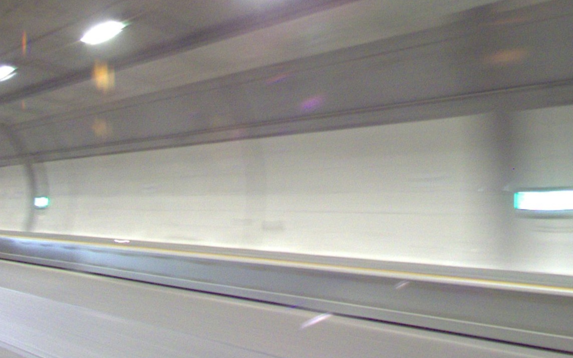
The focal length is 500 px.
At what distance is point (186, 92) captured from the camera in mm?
14090

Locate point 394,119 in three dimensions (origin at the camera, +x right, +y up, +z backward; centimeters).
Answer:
(235, 125, -1091)

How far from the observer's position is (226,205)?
14.4 metres

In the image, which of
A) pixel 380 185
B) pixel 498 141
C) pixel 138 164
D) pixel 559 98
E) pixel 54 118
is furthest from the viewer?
pixel 54 118

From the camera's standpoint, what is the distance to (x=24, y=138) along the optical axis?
20.9 m

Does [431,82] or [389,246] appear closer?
[431,82]

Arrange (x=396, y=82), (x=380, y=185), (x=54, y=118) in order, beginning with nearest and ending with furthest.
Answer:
(x=396, y=82) → (x=380, y=185) → (x=54, y=118)

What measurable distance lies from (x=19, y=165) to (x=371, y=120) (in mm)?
17747

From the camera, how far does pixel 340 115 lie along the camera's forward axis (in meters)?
11.6

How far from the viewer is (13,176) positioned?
23.1m

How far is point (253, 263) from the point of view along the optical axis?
11.1 meters

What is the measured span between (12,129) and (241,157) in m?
12.6

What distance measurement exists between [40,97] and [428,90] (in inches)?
495

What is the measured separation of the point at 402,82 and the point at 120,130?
10.3 m

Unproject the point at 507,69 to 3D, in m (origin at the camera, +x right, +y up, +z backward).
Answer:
(4.03, 1.94, -9.23)

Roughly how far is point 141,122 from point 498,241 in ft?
36.8

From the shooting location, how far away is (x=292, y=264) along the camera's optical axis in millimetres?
10922

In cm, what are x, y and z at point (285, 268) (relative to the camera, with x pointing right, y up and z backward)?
(-2, -182, -1039)

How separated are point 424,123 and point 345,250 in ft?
10.9

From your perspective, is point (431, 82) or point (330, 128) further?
point (330, 128)

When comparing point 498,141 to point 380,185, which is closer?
point 498,141

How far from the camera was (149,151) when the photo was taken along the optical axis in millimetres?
16437

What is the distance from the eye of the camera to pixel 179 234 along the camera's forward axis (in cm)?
1548
